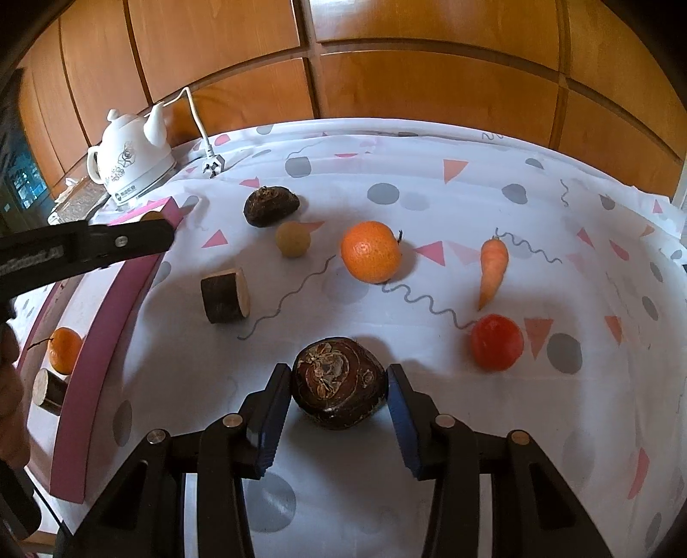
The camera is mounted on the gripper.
Which has the larger distance to the camera, the spot at x=486, y=417 or the spot at x=167, y=440?
Answer: spot at x=486, y=417
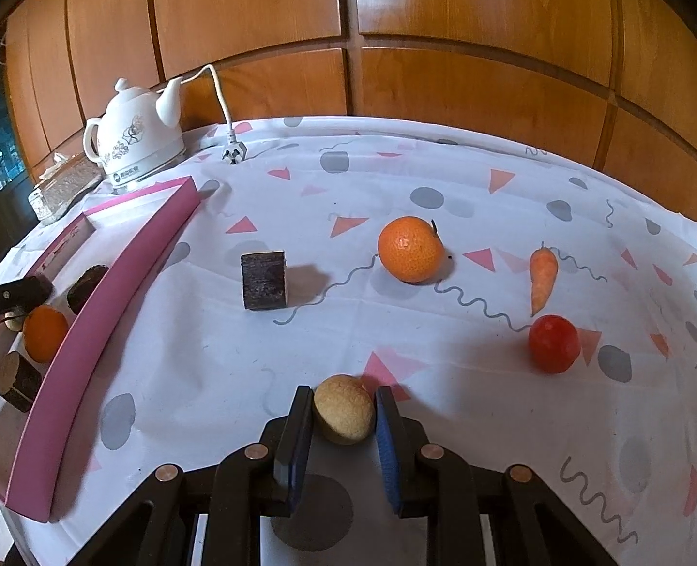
Which has the larger distance to the camera, the spot at x=251, y=156 or the spot at x=465, y=226?
Answer: spot at x=251, y=156
